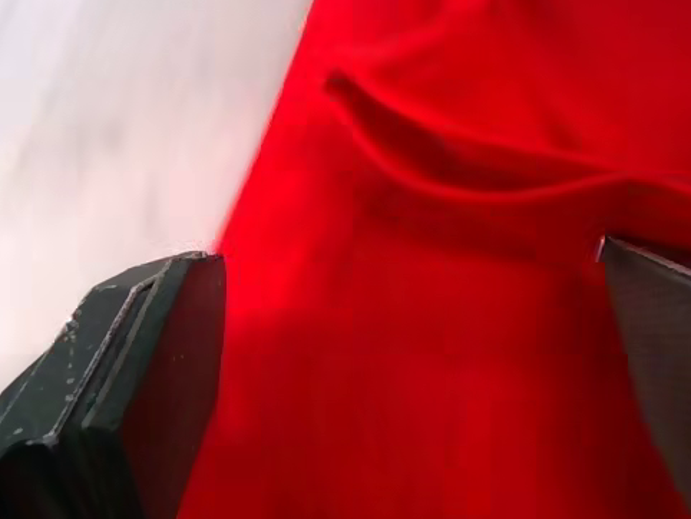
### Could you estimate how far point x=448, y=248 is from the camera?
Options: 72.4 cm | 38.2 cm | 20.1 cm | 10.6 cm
10.6 cm

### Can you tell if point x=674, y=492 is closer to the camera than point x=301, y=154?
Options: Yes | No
Yes

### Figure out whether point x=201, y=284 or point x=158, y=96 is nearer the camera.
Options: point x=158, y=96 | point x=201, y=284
point x=201, y=284

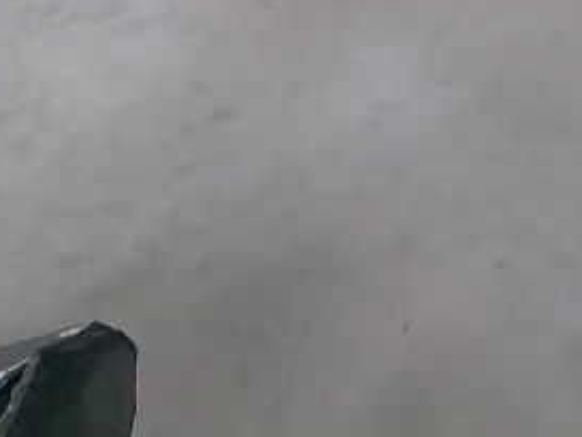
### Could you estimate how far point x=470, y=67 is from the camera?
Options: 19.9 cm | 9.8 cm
19.9 cm

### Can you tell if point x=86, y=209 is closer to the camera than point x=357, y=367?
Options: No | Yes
No

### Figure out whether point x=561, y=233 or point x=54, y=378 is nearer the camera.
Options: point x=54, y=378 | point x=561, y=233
point x=54, y=378

